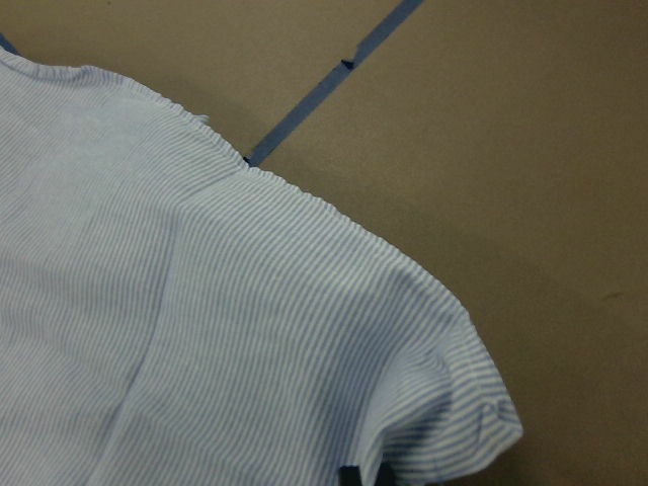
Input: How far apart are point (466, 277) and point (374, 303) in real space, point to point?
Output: 47 mm
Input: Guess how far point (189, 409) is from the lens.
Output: 184 mm
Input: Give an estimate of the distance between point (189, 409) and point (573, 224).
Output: 168 mm
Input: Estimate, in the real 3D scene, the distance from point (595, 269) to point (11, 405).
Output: 257 mm
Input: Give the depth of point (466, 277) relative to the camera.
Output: 188 mm
